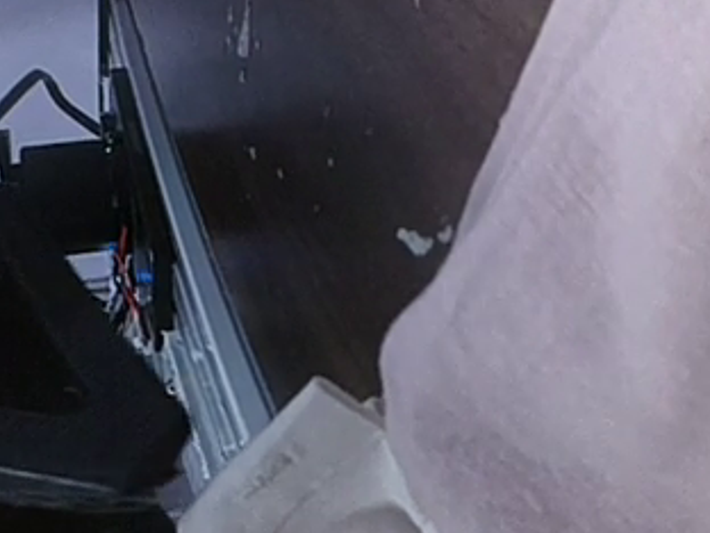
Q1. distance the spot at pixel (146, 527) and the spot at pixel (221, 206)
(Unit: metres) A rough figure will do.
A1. 0.11 metres

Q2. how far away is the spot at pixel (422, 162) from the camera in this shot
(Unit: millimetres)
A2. I'd estimate 110 millimetres.

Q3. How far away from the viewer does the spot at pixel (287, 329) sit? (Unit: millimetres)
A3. 184 millimetres or so.

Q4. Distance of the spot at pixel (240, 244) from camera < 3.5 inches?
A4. No.

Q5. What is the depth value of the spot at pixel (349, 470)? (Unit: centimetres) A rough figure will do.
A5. Maybe 10 centimetres.

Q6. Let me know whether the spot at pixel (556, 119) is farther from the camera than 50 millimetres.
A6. Yes.

